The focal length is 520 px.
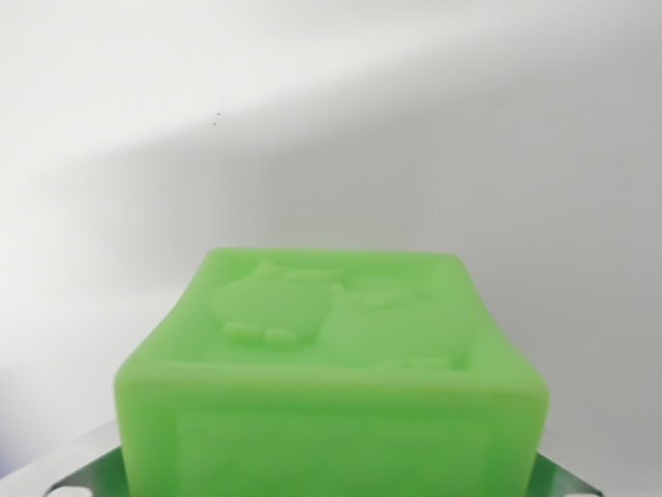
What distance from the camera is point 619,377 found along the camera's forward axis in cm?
16.0

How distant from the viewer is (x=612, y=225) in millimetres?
145

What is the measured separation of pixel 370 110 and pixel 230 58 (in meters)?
0.038

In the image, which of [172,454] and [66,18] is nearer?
[172,454]

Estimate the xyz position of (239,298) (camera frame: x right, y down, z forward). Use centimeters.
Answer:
(-1.6, 0.8, 8.3)

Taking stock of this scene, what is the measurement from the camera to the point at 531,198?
5.64 inches

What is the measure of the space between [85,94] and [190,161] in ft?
0.101

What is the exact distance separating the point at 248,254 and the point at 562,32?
9.6 cm

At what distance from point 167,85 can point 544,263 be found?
0.113m

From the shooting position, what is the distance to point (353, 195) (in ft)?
0.470

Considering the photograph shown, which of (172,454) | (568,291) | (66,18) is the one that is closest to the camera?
(172,454)

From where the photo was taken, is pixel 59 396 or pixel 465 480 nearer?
pixel 465 480

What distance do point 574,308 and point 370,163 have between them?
0.073m

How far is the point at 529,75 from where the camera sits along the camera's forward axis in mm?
134

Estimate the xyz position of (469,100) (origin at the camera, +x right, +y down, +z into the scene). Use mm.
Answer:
(34, -38, 136)

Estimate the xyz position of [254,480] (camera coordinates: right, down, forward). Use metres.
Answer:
(-0.012, 0.032, 0.073)

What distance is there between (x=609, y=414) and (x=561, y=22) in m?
0.116

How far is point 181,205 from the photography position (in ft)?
0.474

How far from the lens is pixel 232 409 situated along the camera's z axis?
68 mm

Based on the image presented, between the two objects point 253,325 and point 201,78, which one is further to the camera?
point 201,78

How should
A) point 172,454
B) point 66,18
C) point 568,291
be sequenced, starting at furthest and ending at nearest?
1. point 568,291
2. point 66,18
3. point 172,454

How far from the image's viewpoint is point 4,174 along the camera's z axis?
142 mm

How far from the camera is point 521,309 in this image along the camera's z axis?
153 mm
